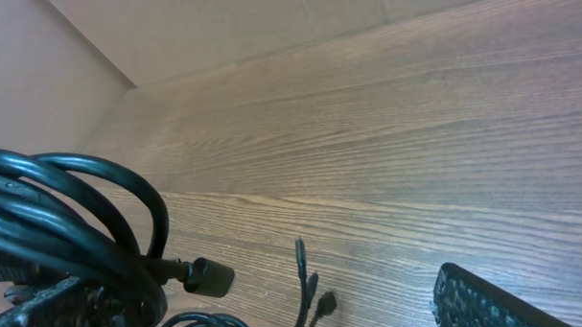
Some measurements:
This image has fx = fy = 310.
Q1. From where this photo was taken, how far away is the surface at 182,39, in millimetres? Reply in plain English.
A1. From where the picture was taken, the surface at 182,39 is about 774 mm away.

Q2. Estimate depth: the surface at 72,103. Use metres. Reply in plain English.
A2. The camera sees the surface at 72,103 at a depth of 0.910 m.

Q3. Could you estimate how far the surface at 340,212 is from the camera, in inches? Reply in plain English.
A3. Along the camera's viewing axis, the surface at 340,212 is 15.5 in out.

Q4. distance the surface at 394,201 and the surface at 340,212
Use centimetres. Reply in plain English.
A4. In the real scene, the surface at 394,201 and the surface at 340,212 are separated by 6.6 cm, point to point.

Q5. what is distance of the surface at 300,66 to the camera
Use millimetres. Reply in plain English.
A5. The distance from the camera to the surface at 300,66 is 632 mm.

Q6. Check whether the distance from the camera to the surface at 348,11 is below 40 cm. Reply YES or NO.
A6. NO

